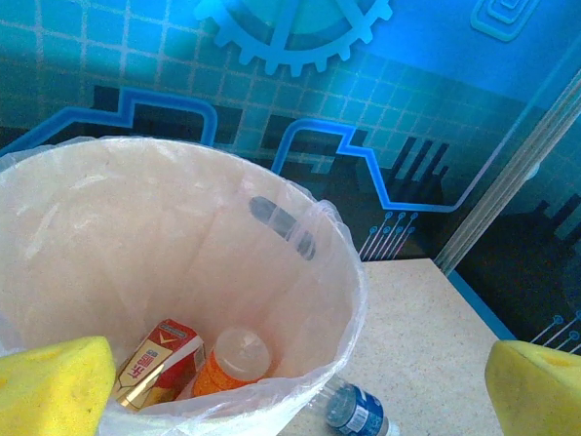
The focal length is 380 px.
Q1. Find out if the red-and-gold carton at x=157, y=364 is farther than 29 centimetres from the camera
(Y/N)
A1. Y

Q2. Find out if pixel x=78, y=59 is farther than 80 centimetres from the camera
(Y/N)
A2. N

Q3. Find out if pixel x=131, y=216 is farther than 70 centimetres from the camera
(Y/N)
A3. N

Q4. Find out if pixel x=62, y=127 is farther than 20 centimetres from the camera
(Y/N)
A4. Y

